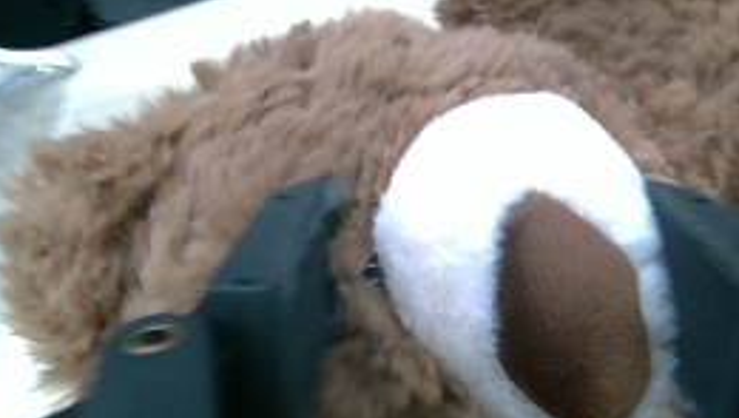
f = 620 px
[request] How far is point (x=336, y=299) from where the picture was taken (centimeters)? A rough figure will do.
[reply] Approx. 11 centimeters
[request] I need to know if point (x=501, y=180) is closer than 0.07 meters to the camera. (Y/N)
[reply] N
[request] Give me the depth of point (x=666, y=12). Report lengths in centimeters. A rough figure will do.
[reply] Approx. 16 centimeters
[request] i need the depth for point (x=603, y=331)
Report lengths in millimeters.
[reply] Approx. 85 millimeters
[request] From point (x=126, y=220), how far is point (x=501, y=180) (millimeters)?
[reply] Approx. 82 millimeters
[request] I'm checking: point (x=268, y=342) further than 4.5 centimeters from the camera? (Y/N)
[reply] Y
